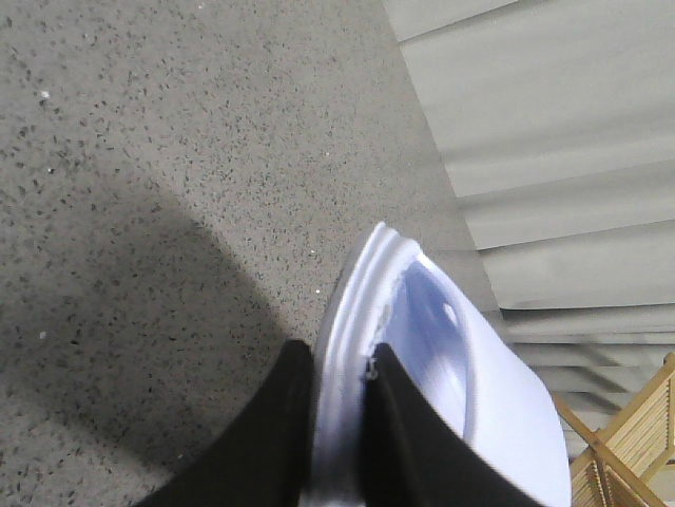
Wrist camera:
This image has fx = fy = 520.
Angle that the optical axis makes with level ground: 27°
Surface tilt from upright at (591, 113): 1°
